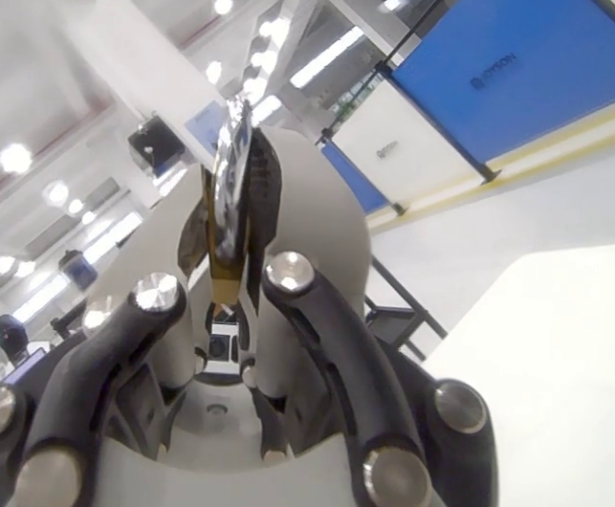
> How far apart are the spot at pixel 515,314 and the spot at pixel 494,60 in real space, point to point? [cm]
243 cm
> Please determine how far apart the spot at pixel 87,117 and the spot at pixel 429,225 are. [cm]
317 cm
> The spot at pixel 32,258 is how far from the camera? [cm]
512 cm
